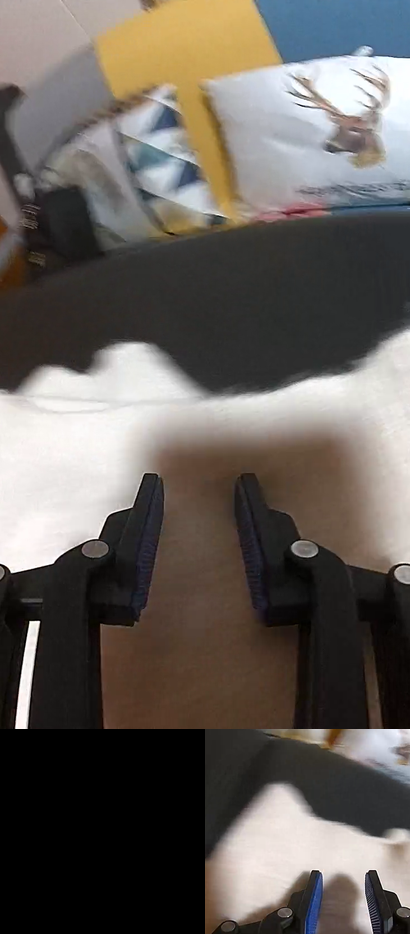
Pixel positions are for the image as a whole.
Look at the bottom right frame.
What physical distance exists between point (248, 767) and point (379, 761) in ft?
1.91

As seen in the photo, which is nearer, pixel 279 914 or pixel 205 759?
pixel 279 914

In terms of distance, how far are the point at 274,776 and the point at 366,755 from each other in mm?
535

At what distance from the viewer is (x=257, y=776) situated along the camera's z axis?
0.715 ft

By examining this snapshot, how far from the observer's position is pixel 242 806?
0.18 meters

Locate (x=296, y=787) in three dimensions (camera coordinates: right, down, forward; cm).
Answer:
(-1.4, -5.2, 22.7)

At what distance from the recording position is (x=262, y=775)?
22.1cm

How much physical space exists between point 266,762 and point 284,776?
35 mm

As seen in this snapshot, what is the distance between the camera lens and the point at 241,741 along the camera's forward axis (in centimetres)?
24.6

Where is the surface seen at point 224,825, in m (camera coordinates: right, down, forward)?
(-0.077, -0.005, 0.163)

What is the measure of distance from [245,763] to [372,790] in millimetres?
189

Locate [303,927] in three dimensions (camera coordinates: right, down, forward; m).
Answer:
(-0.003, 0.040, 0.073)

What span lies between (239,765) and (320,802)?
4.32 inches

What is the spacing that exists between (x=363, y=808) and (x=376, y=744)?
1.664ft

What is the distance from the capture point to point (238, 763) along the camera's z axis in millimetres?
218

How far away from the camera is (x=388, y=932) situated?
6.7cm

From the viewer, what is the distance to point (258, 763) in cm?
23.2

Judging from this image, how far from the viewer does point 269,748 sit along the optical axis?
10.34 inches

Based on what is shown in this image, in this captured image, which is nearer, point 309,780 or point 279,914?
point 279,914

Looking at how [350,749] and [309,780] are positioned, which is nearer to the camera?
[309,780]

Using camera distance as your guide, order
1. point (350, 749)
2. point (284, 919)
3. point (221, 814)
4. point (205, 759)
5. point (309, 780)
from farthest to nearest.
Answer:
point (350, 749)
point (309, 780)
point (205, 759)
point (221, 814)
point (284, 919)

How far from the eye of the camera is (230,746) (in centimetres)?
23.0

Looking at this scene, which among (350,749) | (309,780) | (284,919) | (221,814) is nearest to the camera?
(284,919)
